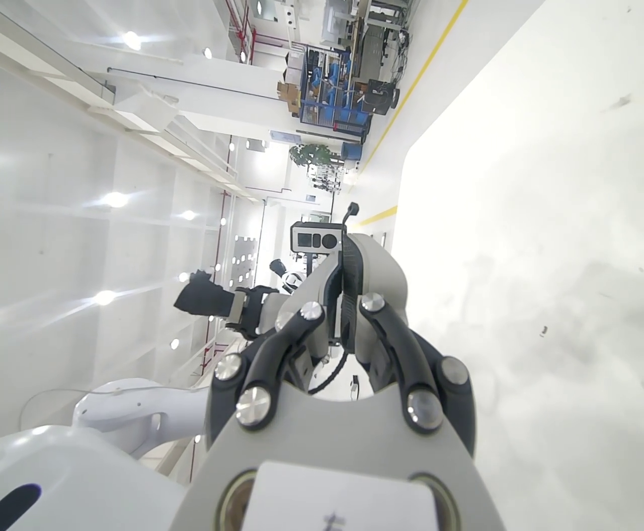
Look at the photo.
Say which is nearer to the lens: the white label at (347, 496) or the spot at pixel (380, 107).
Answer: The white label at (347, 496)
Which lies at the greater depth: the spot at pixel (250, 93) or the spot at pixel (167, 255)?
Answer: The spot at pixel (167, 255)
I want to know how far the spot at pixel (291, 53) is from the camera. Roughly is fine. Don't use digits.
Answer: Four hundred twenty-four centimetres
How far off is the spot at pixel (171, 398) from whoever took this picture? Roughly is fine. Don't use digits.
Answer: Forty-three centimetres
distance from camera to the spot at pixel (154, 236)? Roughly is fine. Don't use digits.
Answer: Four hundred ninety-eight centimetres
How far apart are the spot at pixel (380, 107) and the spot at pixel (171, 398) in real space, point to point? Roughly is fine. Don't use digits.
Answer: Three hundred ninety centimetres
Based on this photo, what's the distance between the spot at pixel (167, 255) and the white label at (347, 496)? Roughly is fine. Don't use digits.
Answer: Six hundred seventy centimetres
